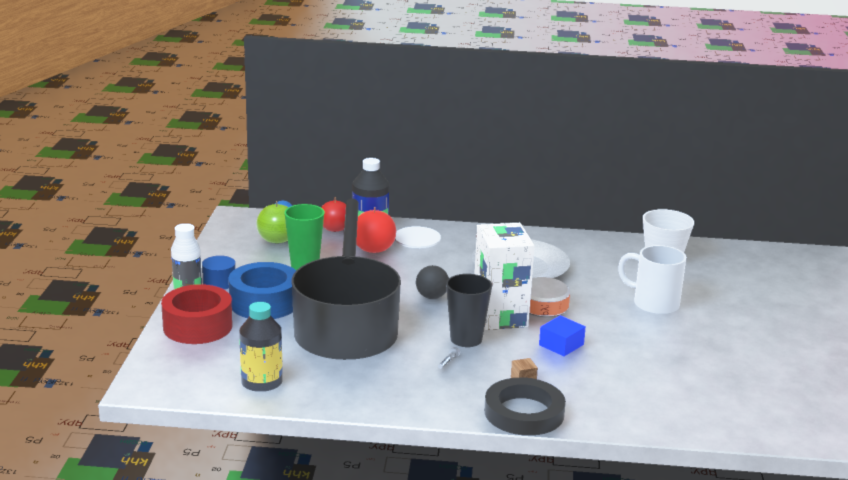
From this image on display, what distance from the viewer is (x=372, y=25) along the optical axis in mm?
5975

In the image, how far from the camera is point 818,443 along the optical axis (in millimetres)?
1740

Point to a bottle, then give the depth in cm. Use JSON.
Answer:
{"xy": [260, 350], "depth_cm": 178.4}

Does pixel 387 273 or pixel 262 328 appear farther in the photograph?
pixel 387 273

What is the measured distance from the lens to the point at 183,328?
1.920 metres

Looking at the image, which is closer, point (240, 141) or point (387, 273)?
point (387, 273)

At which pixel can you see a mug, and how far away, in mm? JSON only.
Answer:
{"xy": [657, 278], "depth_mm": 2044}

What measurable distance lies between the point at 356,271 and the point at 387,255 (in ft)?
0.725

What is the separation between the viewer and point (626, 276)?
211.8 cm

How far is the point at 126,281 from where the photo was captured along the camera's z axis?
3505mm

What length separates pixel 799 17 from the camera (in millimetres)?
6367

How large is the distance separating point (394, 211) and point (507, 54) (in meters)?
0.434

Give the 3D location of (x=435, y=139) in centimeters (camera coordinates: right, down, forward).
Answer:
(2.5, -21.4, 265.6)

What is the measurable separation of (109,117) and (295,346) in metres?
3.009

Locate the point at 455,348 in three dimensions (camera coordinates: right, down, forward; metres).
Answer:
(0.048, 0.167, 1.915)

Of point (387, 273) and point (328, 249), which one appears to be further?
point (328, 249)

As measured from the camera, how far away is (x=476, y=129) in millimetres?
2639

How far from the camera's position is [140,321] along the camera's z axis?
3302 mm

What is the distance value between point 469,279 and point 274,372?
35.2 cm
